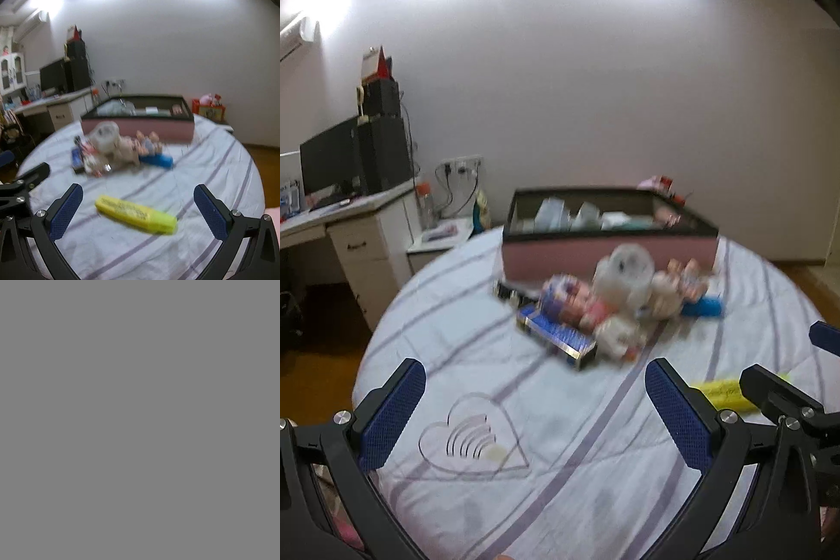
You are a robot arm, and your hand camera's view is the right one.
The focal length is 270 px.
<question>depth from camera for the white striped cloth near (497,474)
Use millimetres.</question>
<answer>Looks like 117 mm.</answer>
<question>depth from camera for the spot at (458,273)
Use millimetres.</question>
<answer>Looks like 321 mm.</answer>
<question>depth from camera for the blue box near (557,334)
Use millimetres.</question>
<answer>Looks like 210 mm.</answer>
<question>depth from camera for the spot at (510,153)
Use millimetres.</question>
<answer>Looks like 1270 mm.</answer>
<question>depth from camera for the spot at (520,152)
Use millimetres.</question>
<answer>Looks like 1274 mm.</answer>
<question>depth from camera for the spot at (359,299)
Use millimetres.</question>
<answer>Looks like 1012 mm.</answer>
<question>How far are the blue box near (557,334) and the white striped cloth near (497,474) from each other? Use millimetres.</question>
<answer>About 118 mm.</answer>
